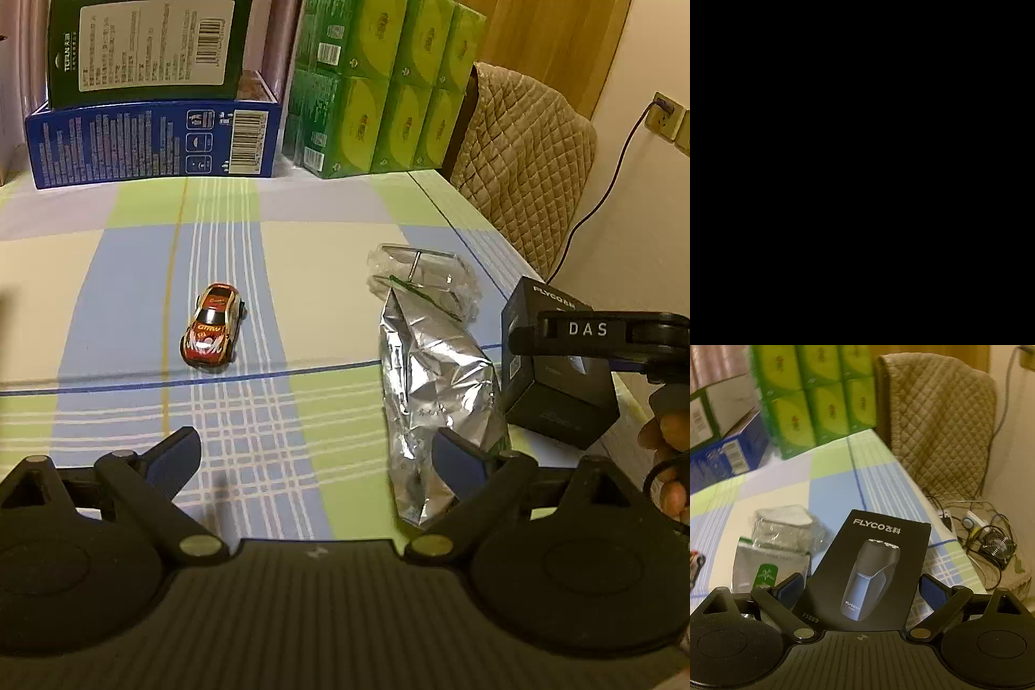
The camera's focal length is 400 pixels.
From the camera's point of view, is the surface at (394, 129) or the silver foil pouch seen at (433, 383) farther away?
the surface at (394, 129)
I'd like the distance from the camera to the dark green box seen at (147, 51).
26.2 centimetres
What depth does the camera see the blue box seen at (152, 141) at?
33.4 centimetres
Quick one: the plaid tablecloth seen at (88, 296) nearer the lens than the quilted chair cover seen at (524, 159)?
yes
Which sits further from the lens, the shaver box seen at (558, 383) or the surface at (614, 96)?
the surface at (614, 96)
